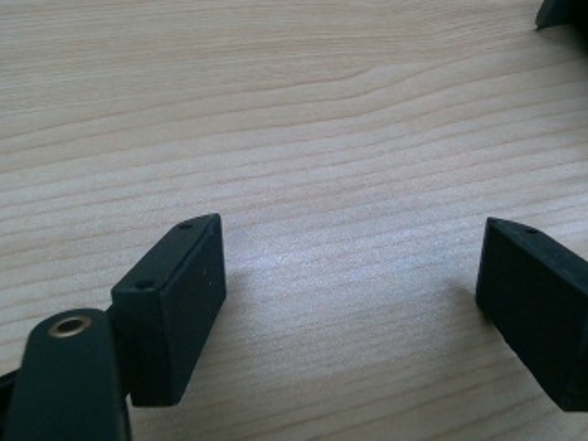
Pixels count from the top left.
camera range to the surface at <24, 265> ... 5 inches.
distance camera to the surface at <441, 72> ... 6 inches.
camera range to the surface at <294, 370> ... 4 inches.
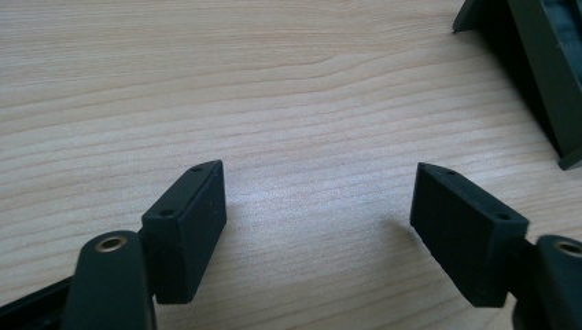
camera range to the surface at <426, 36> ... 7 inches.
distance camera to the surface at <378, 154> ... 5 inches.
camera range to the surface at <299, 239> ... 4 inches.
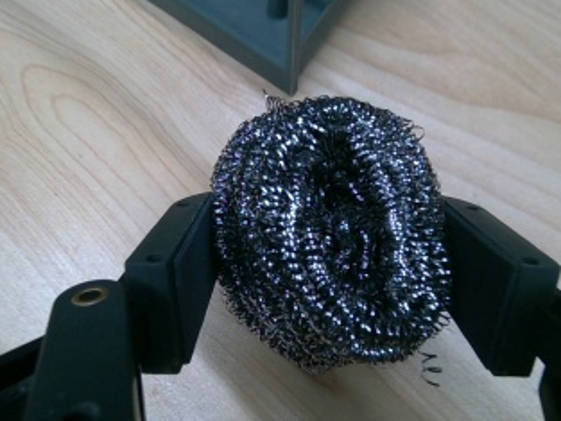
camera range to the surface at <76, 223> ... 6 inches.
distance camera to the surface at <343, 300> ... 3 inches.
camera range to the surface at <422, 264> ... 3 inches.
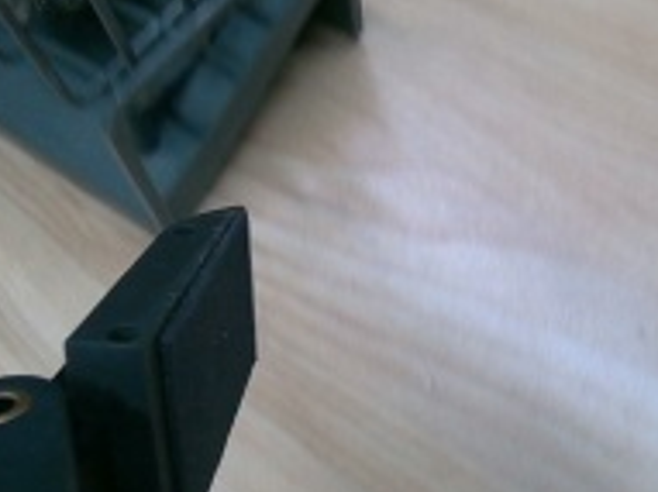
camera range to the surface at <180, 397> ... 3 inches.
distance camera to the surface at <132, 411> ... 3 inches.
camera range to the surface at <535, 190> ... 8 inches.
